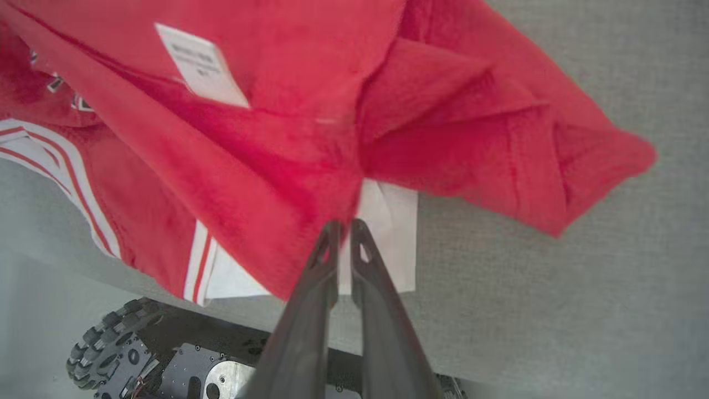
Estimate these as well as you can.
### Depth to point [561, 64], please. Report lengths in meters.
0.116 meters

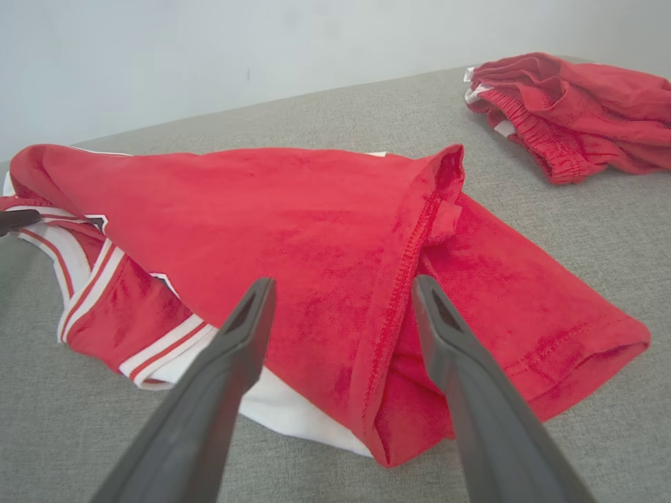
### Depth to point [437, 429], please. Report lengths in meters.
0.140 meters

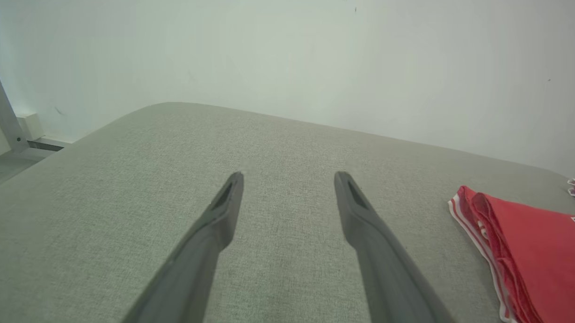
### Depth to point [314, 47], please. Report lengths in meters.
0.595 meters

